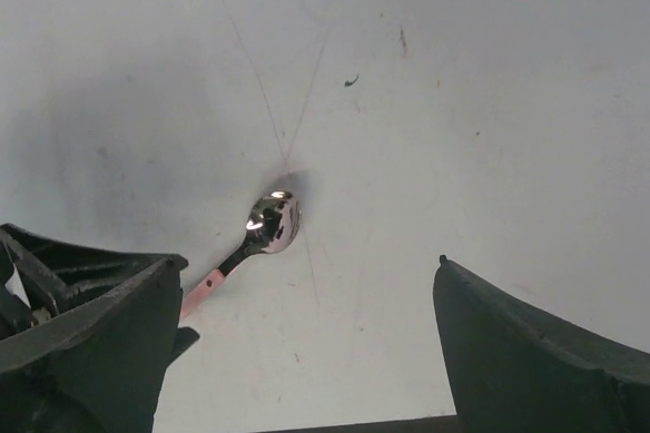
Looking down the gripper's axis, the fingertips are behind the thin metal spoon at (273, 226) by 0.140 metres.
